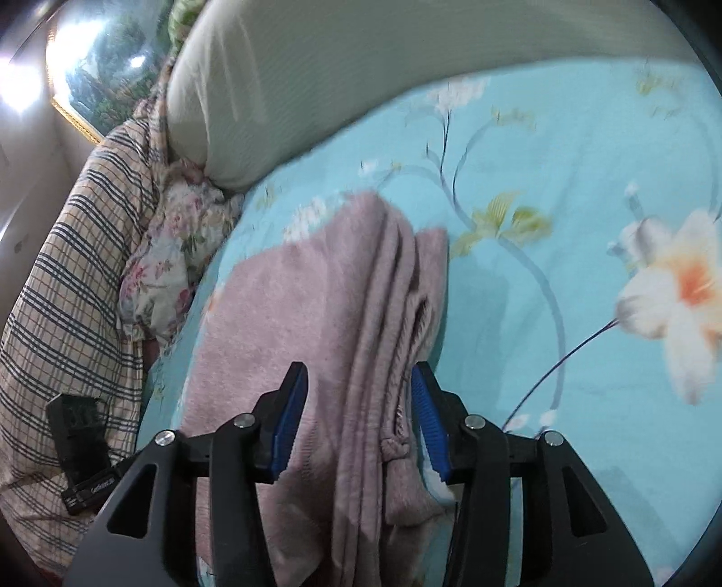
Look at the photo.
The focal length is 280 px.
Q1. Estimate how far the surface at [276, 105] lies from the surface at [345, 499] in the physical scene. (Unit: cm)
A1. 46.9 cm

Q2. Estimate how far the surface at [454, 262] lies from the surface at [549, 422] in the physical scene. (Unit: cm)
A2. 13.3 cm

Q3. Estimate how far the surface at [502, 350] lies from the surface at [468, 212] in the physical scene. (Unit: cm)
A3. 11.5 cm

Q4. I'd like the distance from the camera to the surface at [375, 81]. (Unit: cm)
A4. 27.2 cm

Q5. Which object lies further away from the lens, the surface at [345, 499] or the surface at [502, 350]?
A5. the surface at [502, 350]

